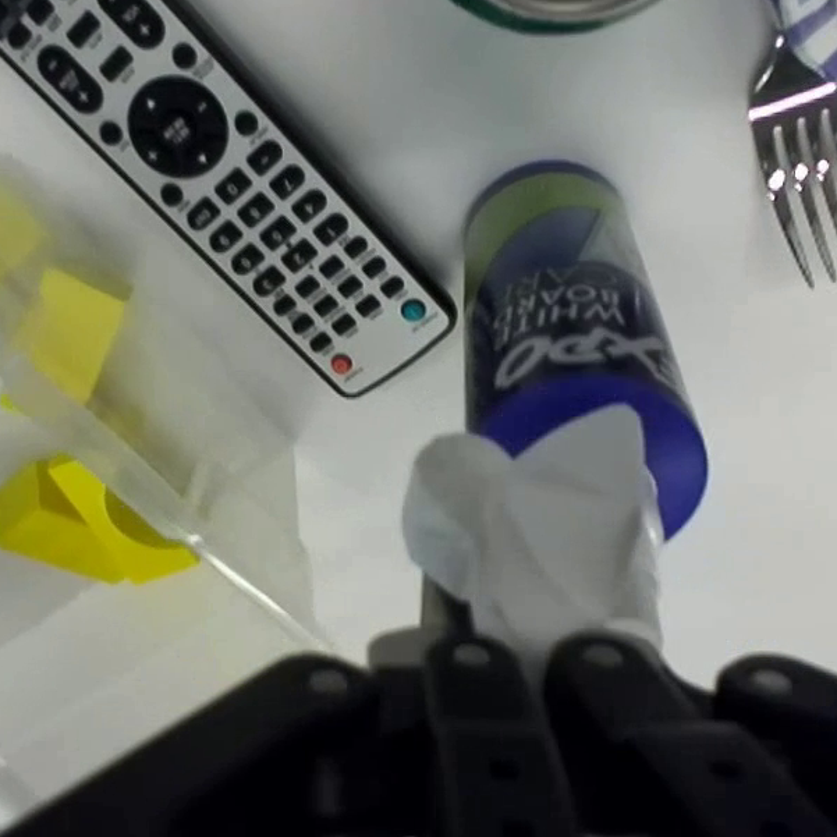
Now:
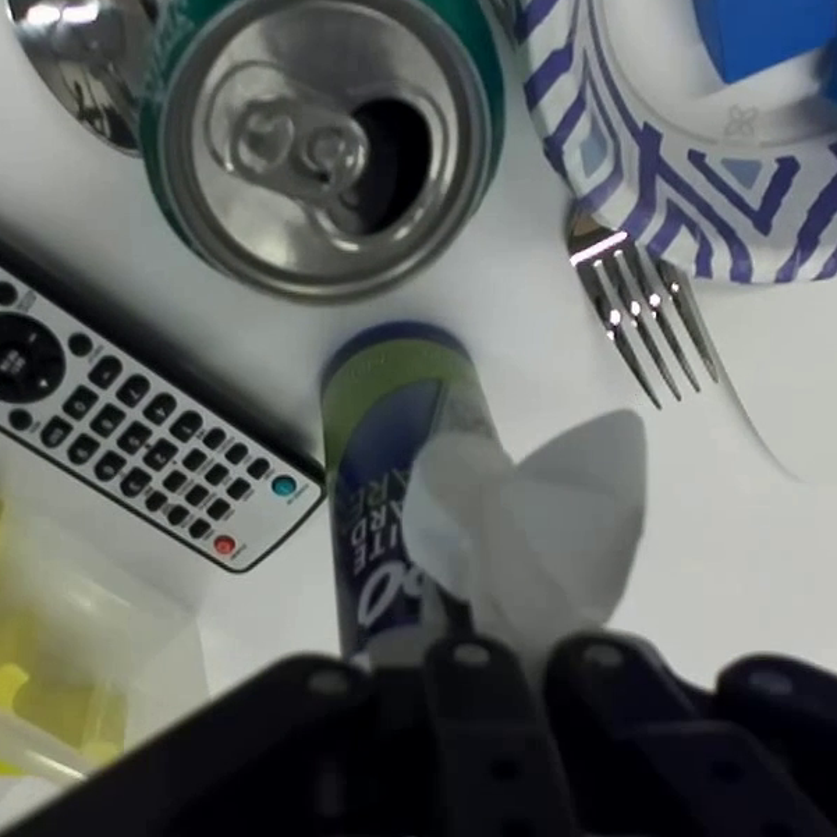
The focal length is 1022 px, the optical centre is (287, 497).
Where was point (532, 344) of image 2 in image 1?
[690, 207]
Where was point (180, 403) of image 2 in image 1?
[330, 203]
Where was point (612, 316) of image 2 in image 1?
[776, 181]
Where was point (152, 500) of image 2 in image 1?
[281, 304]
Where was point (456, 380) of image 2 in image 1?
[612, 213]
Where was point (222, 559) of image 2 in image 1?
[336, 379]
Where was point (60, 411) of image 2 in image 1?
[212, 192]
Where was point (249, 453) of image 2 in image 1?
[387, 269]
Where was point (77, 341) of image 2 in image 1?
[243, 119]
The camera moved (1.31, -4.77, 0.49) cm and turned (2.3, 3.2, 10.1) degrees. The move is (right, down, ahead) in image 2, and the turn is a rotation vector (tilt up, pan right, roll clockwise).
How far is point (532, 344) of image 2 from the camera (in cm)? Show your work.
Match in image 1: (690, 207)
Lens distortion: small
With the camera's turn undone = (690, 207) rotated by (-2.3, -3.2, -10.1) degrees = (570, 197)
Shift in y = 197 - 344 = -147 px
Pixels from centre = 197 - 497 = -300 px
Depth = (focal length × move down - pixels from centre × move ahead) / shift = (1022 × (-4.77) - (-300) × 0.49) / (-147) = (-4874.94 - (-147)) / (-147) = -4727.94 / (-147) = 32.2 cm
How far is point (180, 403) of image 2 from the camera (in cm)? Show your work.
Match in image 1: (330, 203)
Lens distortion: small
With the camera's turn undone = (330, 203) rotated by (-2.3, -3.2, -10.1) degrees = (225, 249)
Shift in y = 249 - 403 = -154 px
Pixels from centre = 249 - 497 = -248 px
Depth = (focal length × move down - pixels from centre × move ahead) / shift = (1022 × (-4.77) - (-248) × 0.49) / (-154) = (-4874.94 - (-121.52)) / (-154) = -4753.42 / (-154) = 30.9 cm
